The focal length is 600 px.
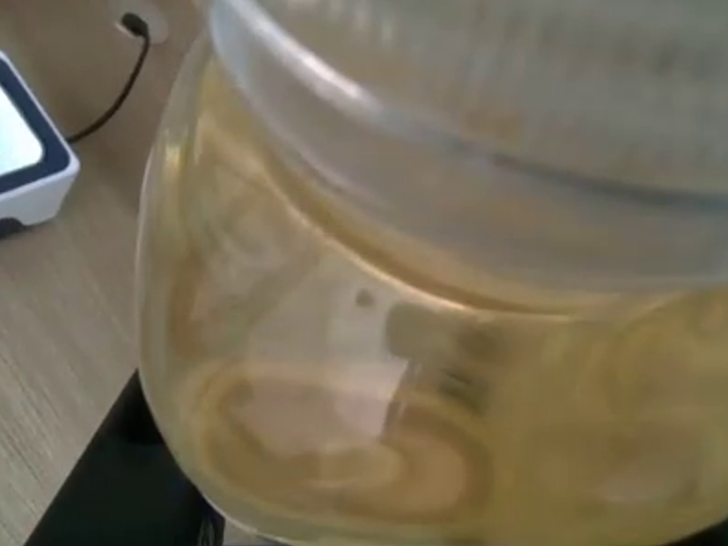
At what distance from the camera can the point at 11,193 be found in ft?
1.123

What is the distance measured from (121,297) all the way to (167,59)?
258mm

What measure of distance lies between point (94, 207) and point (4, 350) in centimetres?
12.9

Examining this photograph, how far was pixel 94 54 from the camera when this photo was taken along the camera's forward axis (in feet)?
1.661

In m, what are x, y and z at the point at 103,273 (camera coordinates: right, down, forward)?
(-0.188, 0.001, 0.424)

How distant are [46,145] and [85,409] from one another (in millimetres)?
168

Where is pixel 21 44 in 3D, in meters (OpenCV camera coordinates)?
(-0.268, -0.179, 0.460)

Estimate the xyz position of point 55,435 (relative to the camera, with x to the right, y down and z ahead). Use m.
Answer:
(-0.190, 0.100, 0.358)

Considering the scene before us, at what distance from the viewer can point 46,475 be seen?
34.4 cm

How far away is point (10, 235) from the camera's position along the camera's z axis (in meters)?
0.388

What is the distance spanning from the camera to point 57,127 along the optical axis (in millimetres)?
448

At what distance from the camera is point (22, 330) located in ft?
1.210

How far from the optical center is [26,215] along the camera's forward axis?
37.4 centimetres

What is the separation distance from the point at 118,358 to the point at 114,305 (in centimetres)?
3.9

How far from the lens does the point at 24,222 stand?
381 millimetres

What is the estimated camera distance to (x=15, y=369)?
0.356 meters
